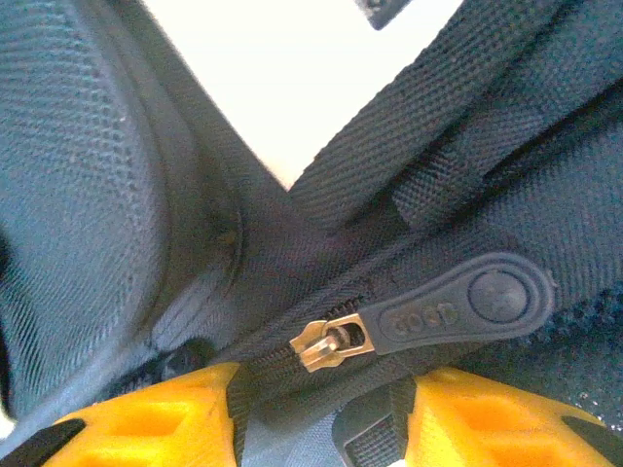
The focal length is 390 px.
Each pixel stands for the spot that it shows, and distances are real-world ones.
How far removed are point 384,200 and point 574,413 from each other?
0.163 ft

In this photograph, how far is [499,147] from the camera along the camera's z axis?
0.224ft

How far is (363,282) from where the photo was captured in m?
0.081

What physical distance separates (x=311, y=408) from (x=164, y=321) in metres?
0.044

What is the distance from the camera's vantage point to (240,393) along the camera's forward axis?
0.284ft

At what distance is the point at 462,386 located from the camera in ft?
0.239

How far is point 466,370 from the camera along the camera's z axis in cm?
8.5

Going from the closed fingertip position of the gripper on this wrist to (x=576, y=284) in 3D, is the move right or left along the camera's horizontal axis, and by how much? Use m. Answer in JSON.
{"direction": "right", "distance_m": 0.045}

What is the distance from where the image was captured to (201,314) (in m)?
0.096

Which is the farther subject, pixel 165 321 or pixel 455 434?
pixel 165 321

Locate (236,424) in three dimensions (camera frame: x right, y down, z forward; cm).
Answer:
(-1.6, 4.0, 8.2)

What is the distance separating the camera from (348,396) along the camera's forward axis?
0.286 ft

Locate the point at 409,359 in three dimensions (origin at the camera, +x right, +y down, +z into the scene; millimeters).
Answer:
(20, 25, 79)

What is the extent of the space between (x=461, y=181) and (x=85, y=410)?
7.9cm

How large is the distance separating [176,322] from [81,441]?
0.042 meters

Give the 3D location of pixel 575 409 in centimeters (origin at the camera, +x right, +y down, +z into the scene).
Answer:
(4.5, 2.9, 6.5)

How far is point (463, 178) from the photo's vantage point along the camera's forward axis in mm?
71

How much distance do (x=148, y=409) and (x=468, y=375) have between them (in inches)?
2.45

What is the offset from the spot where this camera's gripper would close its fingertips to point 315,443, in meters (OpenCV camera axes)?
(-0.001, 0.020, 0.008)

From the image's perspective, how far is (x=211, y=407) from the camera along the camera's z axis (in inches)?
2.69

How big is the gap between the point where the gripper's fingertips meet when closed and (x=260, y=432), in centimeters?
2.1

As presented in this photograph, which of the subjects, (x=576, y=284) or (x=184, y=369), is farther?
(x=184, y=369)

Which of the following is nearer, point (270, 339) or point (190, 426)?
point (190, 426)
